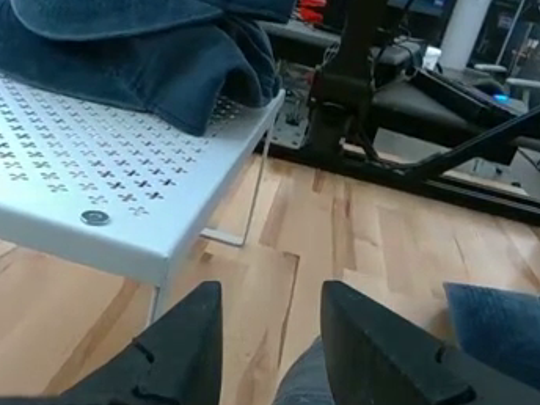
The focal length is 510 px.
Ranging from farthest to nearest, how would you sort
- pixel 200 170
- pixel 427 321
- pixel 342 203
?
pixel 342 203
pixel 427 321
pixel 200 170

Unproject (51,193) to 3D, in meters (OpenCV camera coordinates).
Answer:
(-0.078, -0.003, 0.175)

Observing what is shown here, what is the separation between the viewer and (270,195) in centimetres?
52.9

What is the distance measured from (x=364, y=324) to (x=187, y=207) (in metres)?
0.116

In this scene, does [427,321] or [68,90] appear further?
[427,321]

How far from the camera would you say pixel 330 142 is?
24.78 inches

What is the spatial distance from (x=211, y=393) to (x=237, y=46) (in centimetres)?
26.4

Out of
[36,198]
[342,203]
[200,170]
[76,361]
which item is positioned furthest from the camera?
[342,203]

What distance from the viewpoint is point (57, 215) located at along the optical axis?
0.538 feet

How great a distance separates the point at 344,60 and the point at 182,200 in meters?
0.475

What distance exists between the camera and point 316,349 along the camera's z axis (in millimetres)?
209

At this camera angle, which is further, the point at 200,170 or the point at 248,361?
the point at 248,361

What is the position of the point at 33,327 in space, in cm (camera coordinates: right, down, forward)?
(-14.6, 7.7, 30.1)

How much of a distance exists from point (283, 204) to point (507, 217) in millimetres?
275

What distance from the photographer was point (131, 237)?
0.163 metres

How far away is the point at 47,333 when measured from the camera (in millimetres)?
300

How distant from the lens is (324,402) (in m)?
0.178

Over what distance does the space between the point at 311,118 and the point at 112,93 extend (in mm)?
373

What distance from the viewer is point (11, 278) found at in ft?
1.094

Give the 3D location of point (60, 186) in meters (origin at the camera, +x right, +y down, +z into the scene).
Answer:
(-0.077, -0.006, 0.181)

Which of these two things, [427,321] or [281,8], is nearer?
[281,8]

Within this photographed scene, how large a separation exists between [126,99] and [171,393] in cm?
26.1

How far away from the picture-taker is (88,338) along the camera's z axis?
0.303 metres
